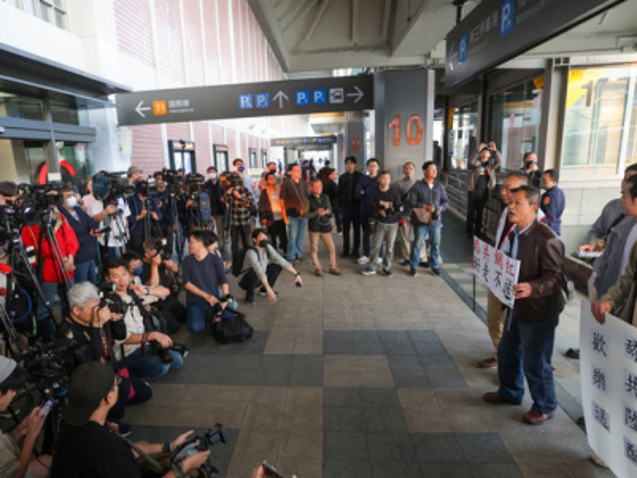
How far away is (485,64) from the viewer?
5123 millimetres

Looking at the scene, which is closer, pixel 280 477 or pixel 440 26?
pixel 280 477

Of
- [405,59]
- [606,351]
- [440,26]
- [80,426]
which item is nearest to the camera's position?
[80,426]

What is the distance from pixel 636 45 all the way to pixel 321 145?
2617 cm

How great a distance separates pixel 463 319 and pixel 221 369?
3262 mm

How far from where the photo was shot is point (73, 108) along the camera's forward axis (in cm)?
768

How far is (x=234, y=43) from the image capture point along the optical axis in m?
18.2

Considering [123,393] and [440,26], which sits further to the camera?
[440,26]

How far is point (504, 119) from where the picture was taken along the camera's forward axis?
1335 cm

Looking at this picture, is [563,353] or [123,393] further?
[563,353]

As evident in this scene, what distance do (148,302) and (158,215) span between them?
311 centimetres

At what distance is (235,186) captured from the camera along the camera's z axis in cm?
793

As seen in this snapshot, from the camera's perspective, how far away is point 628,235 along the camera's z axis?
144 inches

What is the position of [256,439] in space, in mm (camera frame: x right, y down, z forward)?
(-514, 1637, 3394)

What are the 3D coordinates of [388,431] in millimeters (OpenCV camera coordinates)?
(563, 1587, 3522)

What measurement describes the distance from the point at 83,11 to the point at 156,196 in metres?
3.62

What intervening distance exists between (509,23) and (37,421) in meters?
5.02

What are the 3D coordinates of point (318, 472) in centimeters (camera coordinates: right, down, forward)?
(-1, 169, 303)

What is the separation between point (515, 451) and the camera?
3299 mm

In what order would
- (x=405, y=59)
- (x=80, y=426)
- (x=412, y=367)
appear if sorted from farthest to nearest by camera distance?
1. (x=405, y=59)
2. (x=412, y=367)
3. (x=80, y=426)

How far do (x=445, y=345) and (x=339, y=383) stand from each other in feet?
5.04

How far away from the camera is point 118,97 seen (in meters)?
8.46

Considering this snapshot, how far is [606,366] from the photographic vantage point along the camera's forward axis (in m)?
2.93
